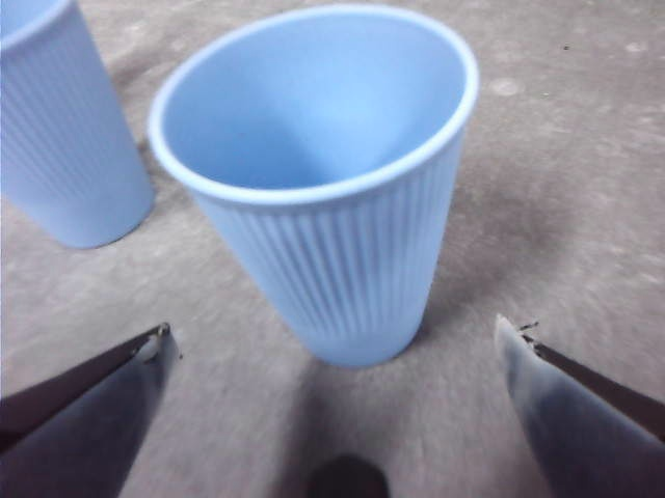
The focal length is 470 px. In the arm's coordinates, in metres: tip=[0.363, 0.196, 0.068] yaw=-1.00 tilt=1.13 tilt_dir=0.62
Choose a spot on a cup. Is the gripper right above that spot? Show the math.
Cup: pixel (321, 197)
Where the gripper would land: (340, 337)
Error right in the image: about 0.001 m
Error up in the image: about 0.001 m
Image right, in the arm's axes = (cos(yaw), sin(yaw)) = (cos(-1.00), sin(-1.00)) = (0.540, -0.841)
Image up, in the arm's axes = (-sin(yaw), cos(yaw)) = (0.841, 0.540)
Move = error right * image right + error up * image up = 0.001 * (0.540, -0.841) + 0.001 * (0.841, 0.540) = (0.001, 0.000) m
Target = tip + move = (0.363, 0.196) + (0.001, 0.000) = (0.364, 0.196) m
Length of the move = sqrt(0.001^2 + 0.000^2) = 0.001 m
Lined up (within 0.02 m)? 0.001 < 0.02, so yes
